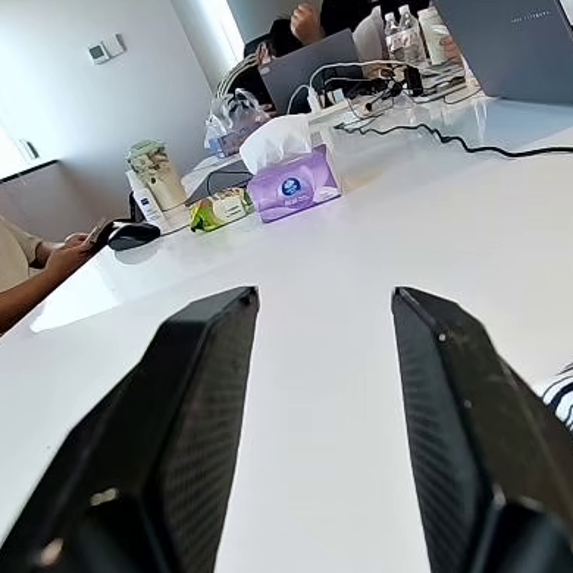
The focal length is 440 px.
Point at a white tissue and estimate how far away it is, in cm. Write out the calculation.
Location: (284, 138)
Endpoints: (240, 156), (307, 129)
Size in the image = √((307 − 240)² + (156 − 129)²) = 72 px
Real size ≈ 10.5 cm
Distance = focal length × real size ÷ size in the image = 440 × 10.5 ÷ 72 = 64.2 cm
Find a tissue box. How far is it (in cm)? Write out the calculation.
Location: (294, 185)
Endpoints: (254, 201), (331, 171)
Size in the image = √((331 − 254)² + (201 − 171)²) = 83 px
Real size ≈ 11.2 cm
Distance = focal length × real size ÷ size in the image = 440 × 11.2 ÷ 83 = 59.4 cm
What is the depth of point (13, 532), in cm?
4.9
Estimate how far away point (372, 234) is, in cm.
45.3
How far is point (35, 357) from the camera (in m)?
0.509
